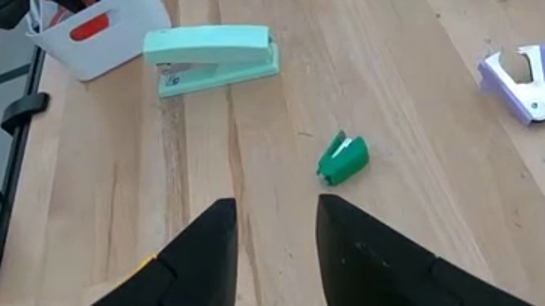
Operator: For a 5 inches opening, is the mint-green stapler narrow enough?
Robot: yes
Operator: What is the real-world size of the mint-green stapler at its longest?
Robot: roughly 4 inches
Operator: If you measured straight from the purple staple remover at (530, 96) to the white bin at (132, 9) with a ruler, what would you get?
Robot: roughly 14 inches
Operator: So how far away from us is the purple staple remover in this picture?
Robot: roughly 13 inches
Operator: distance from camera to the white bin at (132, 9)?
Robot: roughly 19 inches
